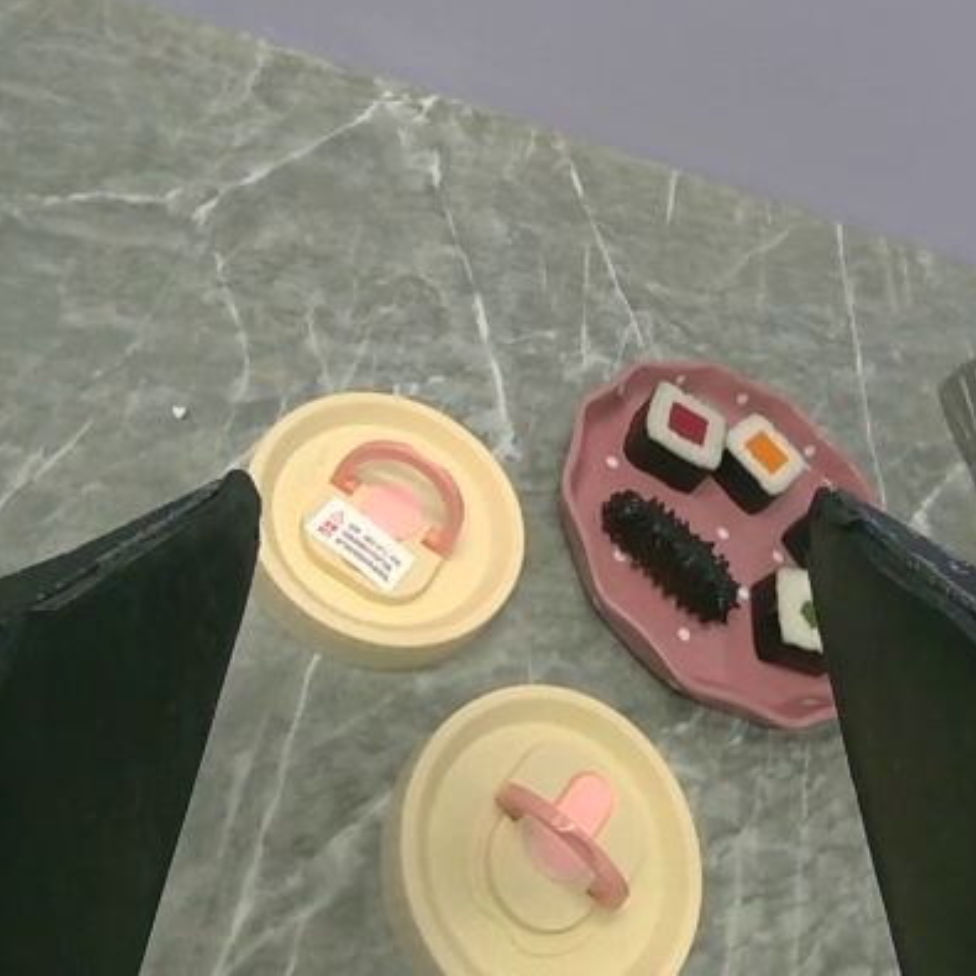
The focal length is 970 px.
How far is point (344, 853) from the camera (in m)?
0.318
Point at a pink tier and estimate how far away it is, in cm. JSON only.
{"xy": [710, 665], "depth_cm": 42.1}
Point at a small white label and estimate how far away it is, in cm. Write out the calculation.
Position in the image: (342, 530)
Endpoints: (319, 511), (403, 575)
Size in the image = sqrt((403 - 319)^2 + (575 - 511)^2) = 106 px
Physical size: about 4.0 cm
Depth = focal length * physical size / size in the image = 970 * 4.0 / 106 = 36.6 cm
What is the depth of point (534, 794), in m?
0.331
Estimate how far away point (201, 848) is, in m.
0.300
